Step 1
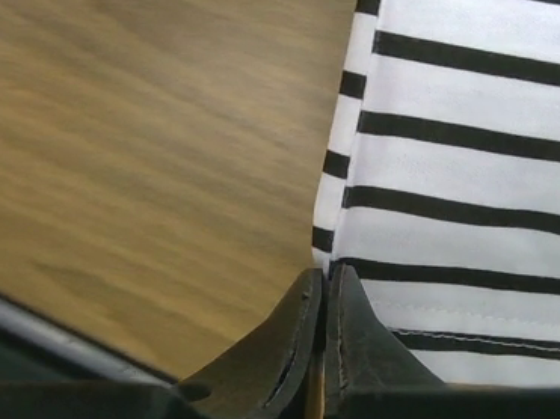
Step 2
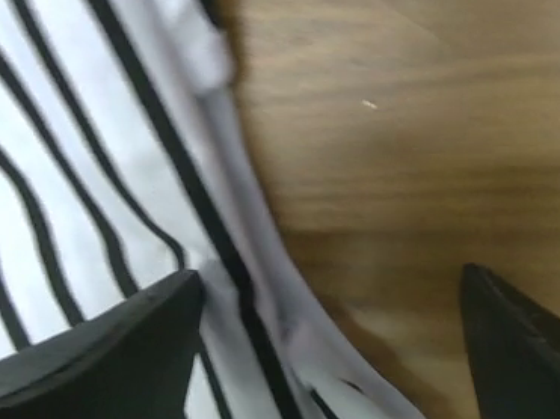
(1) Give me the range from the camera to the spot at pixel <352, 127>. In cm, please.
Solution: About 14.7 cm
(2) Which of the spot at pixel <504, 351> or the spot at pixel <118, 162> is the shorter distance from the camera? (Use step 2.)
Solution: The spot at pixel <504, 351>
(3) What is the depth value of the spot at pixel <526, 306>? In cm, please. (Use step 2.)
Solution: About 10.8 cm
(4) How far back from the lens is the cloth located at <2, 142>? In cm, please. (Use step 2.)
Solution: About 18.1 cm
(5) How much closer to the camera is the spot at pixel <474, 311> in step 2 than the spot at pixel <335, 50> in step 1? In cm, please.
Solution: 2.4 cm
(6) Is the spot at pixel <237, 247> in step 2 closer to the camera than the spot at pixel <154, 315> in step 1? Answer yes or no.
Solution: Yes
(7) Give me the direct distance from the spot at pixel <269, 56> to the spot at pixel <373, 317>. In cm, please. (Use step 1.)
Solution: About 8.5 cm
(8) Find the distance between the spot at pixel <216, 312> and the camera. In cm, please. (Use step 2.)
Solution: About 17.1 cm
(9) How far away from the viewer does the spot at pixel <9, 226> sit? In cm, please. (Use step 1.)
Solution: About 20.6 cm
